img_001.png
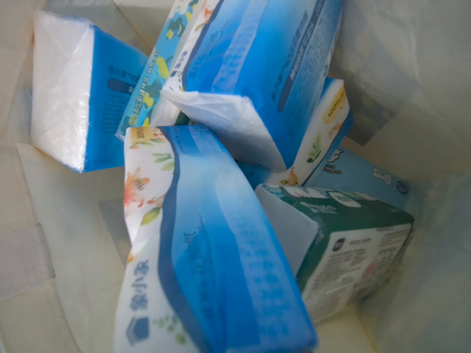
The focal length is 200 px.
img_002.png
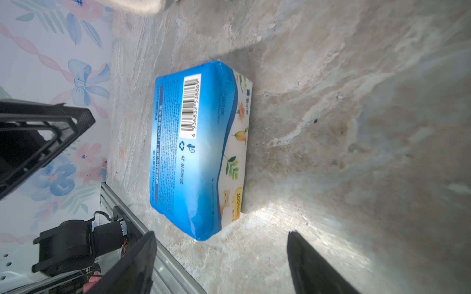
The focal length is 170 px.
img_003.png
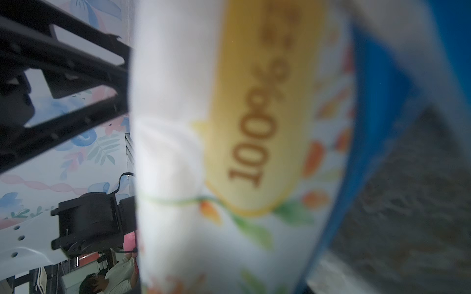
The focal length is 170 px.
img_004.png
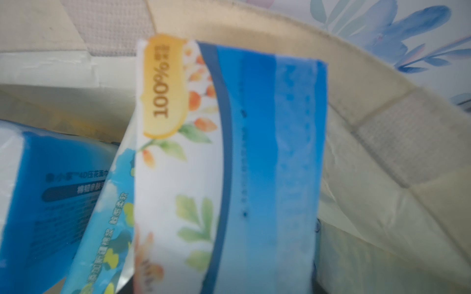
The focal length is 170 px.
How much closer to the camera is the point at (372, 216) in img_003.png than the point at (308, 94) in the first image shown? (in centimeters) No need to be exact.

5 cm

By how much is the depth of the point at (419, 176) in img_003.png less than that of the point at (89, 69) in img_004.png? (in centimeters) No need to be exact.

4 cm

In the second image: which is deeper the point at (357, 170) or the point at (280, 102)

the point at (280, 102)

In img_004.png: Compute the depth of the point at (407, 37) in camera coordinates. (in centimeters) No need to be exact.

approximately 23 cm

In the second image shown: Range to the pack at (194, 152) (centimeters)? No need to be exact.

approximately 14 cm

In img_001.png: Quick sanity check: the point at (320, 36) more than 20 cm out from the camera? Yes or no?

no

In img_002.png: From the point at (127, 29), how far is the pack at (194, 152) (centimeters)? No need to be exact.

approximately 51 cm

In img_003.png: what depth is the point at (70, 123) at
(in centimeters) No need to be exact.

approximately 9 cm

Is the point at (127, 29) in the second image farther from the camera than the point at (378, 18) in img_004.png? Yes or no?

yes

